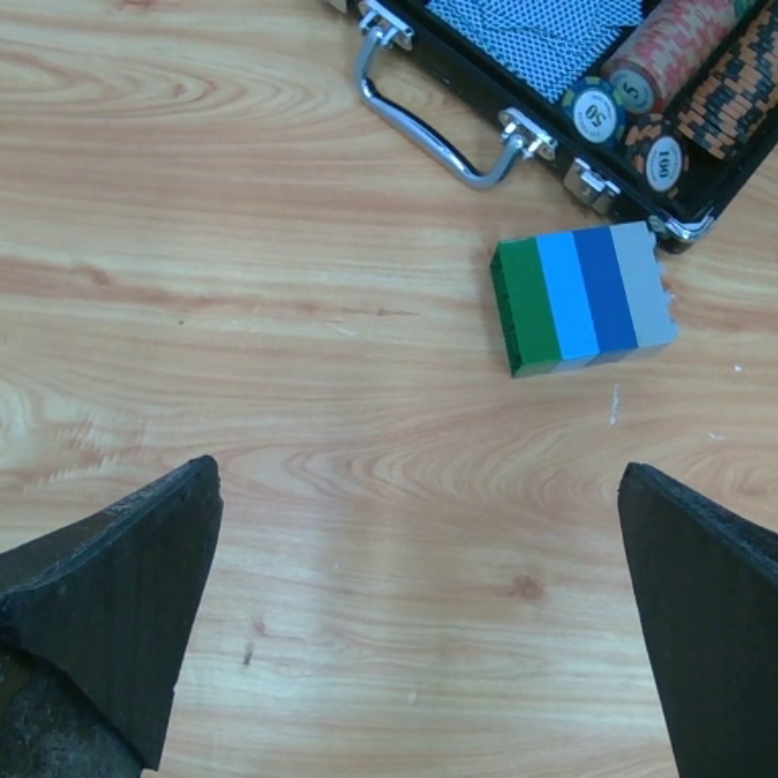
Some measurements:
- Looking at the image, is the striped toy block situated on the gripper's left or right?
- Right.
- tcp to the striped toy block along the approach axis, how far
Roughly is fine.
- 17cm.
